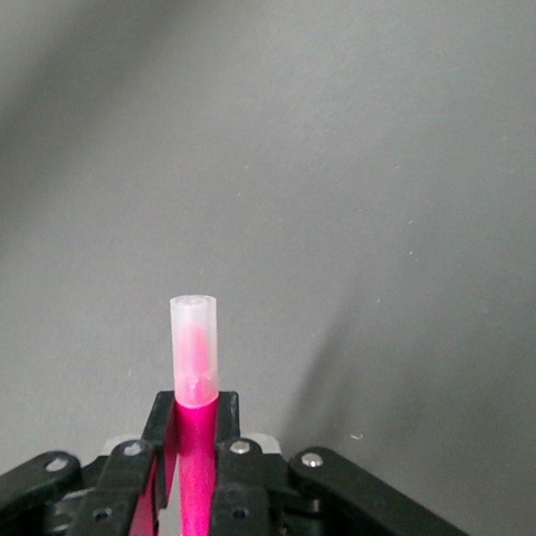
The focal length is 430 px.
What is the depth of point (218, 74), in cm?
42.8
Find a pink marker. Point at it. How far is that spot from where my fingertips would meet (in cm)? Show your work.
Where the fingertips would meet: pixel (198, 436), depth ≈ 16.4 cm
Pink marker: pixel (195, 441), depth ≈ 14.7 cm
Ahead = object depth − fingertip depth = 14.7 − 16.4 = -1.7 cm
Right of the fingertips ≈ 0.0 cm
Down from the fingertips ≈ -0.5 cm
Total distance = √(ahead² + right² + down²) = √((-1.7)² + 0.0² + (-0.5)²) = 1.8 cm
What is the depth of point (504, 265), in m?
0.353
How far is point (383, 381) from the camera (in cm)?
33.9
